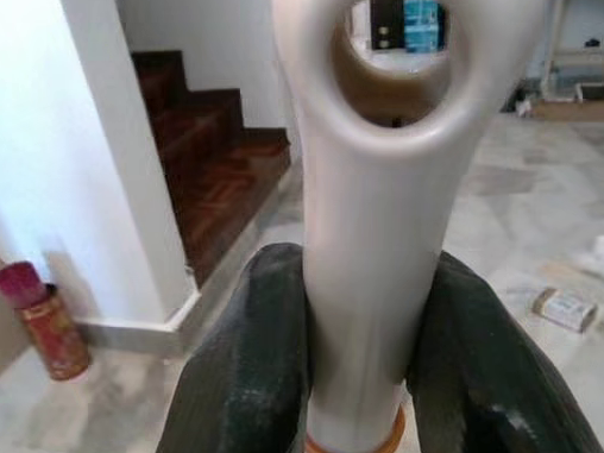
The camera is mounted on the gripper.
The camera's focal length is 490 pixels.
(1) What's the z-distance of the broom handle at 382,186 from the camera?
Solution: 6.0 centimeters
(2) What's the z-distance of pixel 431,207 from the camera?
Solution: 6.3 centimeters
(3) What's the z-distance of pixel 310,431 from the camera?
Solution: 9.9 centimeters
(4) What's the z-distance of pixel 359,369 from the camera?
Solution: 8.2 centimeters
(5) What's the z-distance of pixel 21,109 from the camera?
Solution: 93.8 centimeters
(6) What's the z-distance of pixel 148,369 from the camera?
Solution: 115.2 centimeters
